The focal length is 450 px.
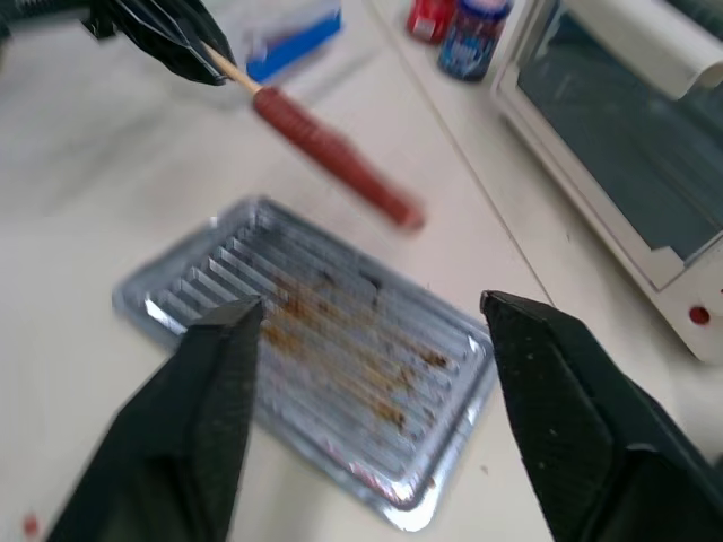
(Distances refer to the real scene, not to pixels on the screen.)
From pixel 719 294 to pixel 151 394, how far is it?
1.073 ft

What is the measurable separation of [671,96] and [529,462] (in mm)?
293

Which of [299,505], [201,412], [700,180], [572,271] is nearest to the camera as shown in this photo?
[201,412]

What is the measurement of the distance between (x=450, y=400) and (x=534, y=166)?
10.43 inches

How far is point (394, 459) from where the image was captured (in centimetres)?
24.6

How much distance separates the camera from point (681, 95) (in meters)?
0.266

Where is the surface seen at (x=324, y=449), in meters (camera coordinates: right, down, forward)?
(-0.017, 0.098, 0.244)

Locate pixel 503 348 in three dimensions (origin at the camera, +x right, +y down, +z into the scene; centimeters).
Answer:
(3.1, 1.6, 9.5)

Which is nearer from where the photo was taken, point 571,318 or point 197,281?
point 571,318

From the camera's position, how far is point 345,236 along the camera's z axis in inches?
13.43

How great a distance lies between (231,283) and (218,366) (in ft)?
0.771

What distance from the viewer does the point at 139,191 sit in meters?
0.335

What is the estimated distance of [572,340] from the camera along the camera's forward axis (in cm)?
7.2

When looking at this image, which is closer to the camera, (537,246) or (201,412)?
(201,412)

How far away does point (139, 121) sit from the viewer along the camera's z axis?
385mm

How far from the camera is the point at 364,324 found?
295 mm

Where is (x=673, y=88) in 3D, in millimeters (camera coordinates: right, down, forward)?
(195, -112, 270)

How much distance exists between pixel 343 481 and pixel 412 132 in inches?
12.76

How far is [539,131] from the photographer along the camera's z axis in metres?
0.400

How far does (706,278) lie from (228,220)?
321 millimetres

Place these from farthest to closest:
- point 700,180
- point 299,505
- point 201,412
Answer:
point 700,180 > point 299,505 > point 201,412

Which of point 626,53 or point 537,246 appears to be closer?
point 626,53

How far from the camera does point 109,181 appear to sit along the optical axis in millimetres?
337
